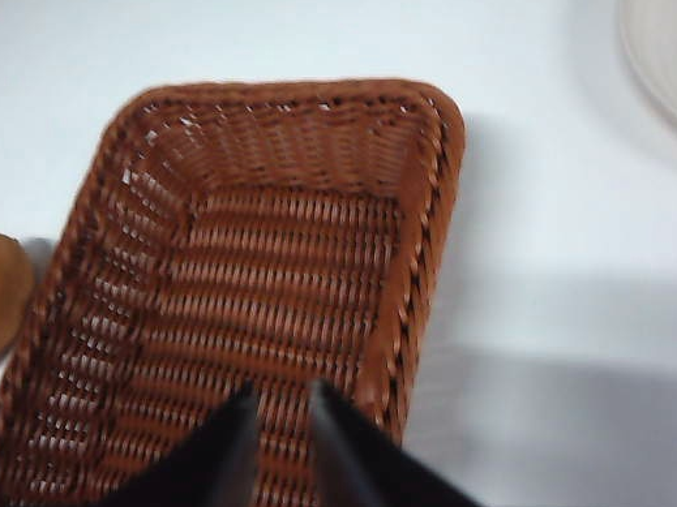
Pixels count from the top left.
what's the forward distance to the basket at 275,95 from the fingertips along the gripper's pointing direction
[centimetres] The basket at 275,95 is 20.0cm ahead.
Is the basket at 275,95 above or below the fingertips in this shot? The basket at 275,95 appears above the fingertips in the shot.
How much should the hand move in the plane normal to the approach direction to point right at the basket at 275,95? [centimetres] Go 0.5cm to the left and 5.3cm up.
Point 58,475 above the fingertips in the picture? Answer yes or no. No.
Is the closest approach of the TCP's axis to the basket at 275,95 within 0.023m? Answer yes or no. No
